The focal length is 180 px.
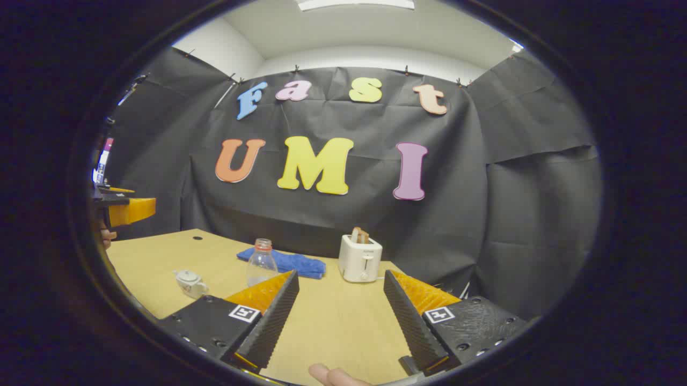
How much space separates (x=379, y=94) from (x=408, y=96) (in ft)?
0.582

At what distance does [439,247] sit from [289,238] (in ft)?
2.433

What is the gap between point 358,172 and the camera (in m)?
0.799

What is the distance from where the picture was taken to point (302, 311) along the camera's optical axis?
0.344 metres

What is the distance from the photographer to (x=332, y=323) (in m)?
0.303

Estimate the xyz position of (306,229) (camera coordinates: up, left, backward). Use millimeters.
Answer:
(-176, 183, -800)

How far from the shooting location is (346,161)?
81.0cm

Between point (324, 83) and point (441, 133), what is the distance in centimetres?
81.0

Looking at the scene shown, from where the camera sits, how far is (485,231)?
58.8 centimetres

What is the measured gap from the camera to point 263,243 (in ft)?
0.890

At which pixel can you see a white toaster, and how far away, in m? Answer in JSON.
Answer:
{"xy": [360, 258], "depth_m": 0.555}

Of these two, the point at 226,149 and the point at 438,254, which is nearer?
the point at 438,254

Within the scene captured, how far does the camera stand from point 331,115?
858 mm

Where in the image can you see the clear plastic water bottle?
[261,264]

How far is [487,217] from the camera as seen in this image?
0.599 meters

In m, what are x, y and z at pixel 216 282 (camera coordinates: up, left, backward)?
(-0.298, 0.395, -0.353)

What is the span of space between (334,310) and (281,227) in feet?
1.824

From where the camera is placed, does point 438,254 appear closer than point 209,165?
Yes

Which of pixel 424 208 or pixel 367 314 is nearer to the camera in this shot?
pixel 367 314
